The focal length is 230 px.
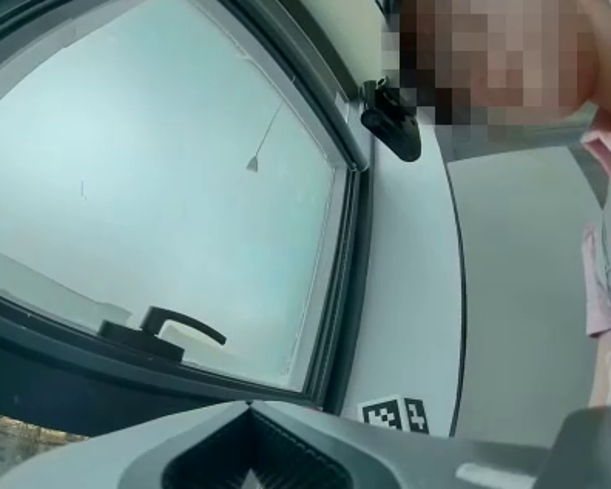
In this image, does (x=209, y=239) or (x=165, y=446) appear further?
(x=209, y=239)

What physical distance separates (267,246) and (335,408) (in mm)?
404

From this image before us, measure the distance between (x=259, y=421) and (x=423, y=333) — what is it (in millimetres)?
556

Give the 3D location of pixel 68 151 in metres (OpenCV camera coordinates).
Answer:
(-0.292, -0.141, 0.204)

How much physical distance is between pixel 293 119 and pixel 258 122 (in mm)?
188

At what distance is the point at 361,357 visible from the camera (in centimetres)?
55.0

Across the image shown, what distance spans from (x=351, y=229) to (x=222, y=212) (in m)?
0.403

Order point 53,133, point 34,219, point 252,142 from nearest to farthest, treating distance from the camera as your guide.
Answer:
1. point 34,219
2. point 53,133
3. point 252,142

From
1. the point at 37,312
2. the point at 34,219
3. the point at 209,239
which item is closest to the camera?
the point at 37,312

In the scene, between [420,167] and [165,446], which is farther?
[420,167]

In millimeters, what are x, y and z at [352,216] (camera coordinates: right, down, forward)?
(141, -84, 728)

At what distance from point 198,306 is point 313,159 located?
0.596m

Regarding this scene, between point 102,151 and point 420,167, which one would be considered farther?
point 420,167

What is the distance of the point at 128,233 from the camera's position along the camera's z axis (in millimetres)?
261

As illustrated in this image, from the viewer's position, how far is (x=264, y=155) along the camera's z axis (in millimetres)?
547

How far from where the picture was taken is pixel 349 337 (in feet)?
1.835

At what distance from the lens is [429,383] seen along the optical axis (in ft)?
1.499

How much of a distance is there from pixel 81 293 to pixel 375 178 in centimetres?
90.9

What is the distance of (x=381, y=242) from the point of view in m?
0.717

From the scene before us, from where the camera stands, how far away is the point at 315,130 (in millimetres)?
746

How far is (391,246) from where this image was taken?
699 mm

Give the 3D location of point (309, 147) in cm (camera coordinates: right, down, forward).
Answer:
(2.0, -30.8, 74.9)

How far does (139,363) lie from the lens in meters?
0.190
